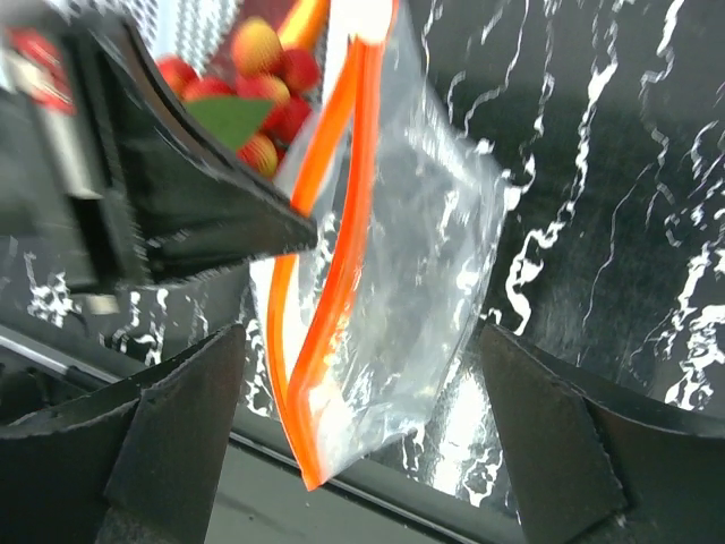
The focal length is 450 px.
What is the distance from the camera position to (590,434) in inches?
3.06

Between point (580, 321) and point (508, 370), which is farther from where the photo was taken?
point (580, 321)

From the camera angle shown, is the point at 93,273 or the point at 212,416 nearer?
the point at 212,416

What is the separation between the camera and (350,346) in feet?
1.293

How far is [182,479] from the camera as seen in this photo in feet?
0.325

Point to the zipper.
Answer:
(335, 295)

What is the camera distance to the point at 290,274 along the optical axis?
0.227m

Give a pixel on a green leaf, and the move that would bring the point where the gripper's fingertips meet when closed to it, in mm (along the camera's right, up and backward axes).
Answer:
[231, 117], offset (-86, 123, -138)

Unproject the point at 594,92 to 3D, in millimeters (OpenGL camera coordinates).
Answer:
(178, 145, -345)

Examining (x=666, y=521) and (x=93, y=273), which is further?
(x=93, y=273)

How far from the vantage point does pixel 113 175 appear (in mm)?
154

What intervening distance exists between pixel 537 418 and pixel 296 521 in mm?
379

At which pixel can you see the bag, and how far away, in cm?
(431, 261), 37.9 cm

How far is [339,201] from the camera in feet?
1.309

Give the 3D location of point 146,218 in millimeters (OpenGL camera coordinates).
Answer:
(-86, 23, -173)

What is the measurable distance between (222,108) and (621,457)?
0.287 meters

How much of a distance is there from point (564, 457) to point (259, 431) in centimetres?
38.3

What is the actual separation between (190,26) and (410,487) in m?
0.486

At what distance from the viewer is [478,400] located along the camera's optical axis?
36.9 cm

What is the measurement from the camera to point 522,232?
36.0 centimetres
